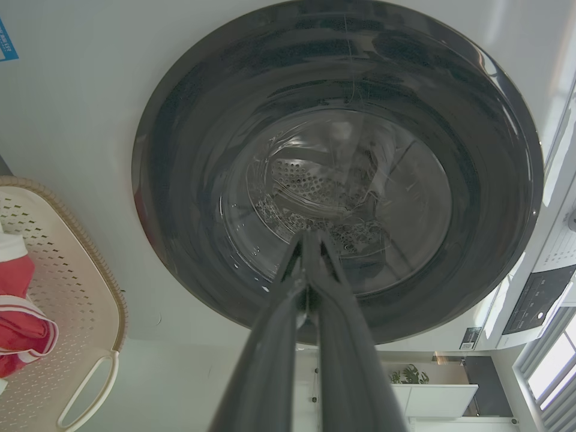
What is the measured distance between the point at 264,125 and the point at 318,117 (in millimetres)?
64

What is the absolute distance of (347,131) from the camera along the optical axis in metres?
0.362

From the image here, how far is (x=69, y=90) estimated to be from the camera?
1.150 ft

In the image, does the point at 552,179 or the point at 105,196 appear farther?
the point at 105,196

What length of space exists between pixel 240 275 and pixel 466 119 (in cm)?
37.0

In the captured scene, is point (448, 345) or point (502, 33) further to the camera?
point (448, 345)

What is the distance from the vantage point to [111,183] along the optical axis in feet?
1.349

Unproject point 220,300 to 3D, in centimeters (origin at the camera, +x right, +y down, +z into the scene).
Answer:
(-11.0, 14.0, 48.4)

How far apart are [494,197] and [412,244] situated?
0.415 feet

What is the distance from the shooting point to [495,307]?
44.7cm

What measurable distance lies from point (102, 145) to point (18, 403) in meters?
0.358

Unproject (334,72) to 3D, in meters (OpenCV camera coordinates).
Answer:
(0.047, -0.144, 0.298)

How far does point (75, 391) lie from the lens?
399 mm

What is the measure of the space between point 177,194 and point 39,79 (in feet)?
0.661

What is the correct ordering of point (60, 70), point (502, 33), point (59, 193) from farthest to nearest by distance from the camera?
point (59, 193) > point (60, 70) > point (502, 33)

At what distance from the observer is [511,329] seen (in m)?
0.477

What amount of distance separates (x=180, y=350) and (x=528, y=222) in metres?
0.949

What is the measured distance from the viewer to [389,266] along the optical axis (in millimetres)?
444

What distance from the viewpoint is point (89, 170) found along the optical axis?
0.405 metres

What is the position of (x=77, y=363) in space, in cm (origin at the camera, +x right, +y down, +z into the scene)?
(-31.3, 21.9, 43.2)

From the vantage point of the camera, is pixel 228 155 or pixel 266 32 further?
pixel 228 155

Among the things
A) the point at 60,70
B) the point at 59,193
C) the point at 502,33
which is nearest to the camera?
the point at 502,33

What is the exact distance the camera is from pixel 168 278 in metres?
0.502
